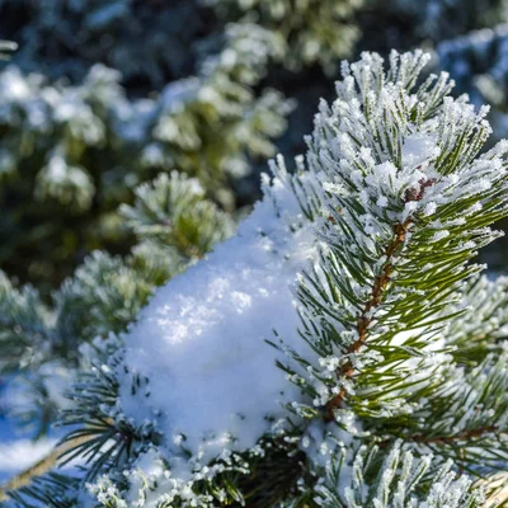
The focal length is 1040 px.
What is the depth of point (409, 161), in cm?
51.1
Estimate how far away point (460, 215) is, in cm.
53.3
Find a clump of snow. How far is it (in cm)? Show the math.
Pixel: (222, 337)
Endpoints: (167, 446), (291, 192)
Size in the image = √((291 − 167)² + (446 − 192)²) = 283 px
Actual size ≈ 17.1 cm
Depth = focal length × actual size / size in the image = 1040 × 17.1 / 283 = 62.8 cm
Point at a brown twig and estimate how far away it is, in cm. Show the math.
Pixel: (376, 296)
Endpoints: (328, 421), (422, 182)
Size in the image = √((422 − 328)² + (421 − 182)²) = 257 px
Actual size ≈ 13.7 cm
Depth = focal length × actual size / size in the image = 1040 × 13.7 / 257 = 55.4 cm
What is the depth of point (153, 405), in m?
0.618
